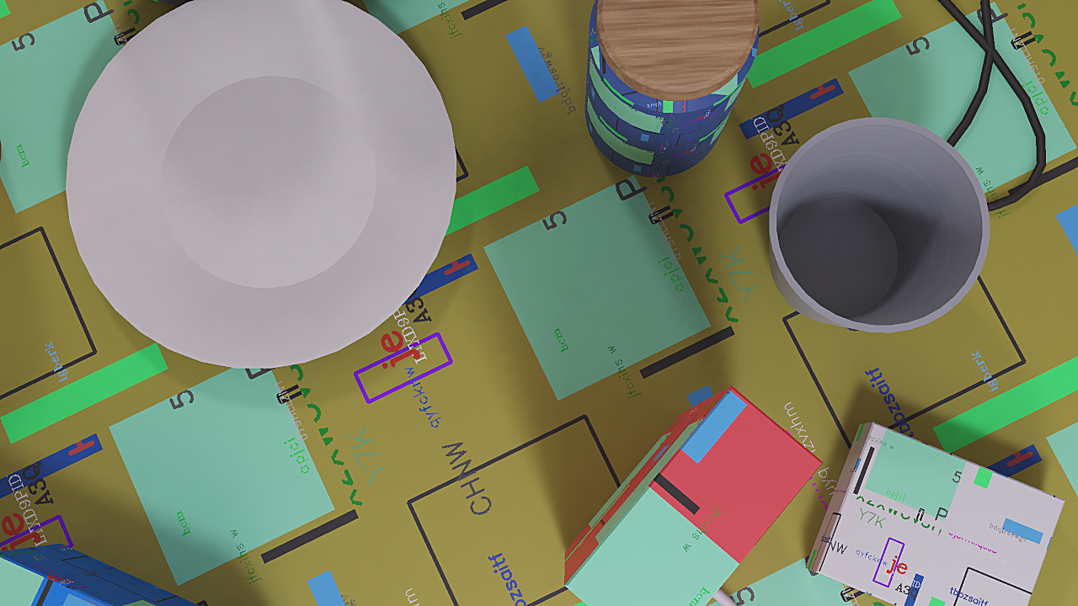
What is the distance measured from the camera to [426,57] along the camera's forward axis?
0.612m

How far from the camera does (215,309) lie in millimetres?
587

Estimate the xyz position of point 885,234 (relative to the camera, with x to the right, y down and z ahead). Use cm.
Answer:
(16.3, -3.2, 59.2)

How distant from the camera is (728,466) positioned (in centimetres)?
40.4

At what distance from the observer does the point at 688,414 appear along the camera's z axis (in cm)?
51.7

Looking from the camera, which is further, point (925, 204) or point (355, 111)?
point (355, 111)

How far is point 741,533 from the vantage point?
1.316 ft

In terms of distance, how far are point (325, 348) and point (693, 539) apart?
0.234 metres

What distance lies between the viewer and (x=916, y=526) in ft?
1.806

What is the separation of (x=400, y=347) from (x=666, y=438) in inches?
5.48

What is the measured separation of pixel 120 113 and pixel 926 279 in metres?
0.380

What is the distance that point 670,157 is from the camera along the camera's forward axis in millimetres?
560

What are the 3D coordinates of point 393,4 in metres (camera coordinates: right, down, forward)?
(-0.071, -0.146, 0.616)

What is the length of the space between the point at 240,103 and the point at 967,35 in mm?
353

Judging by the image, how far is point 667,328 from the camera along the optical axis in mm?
592

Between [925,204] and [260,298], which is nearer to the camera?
[925,204]
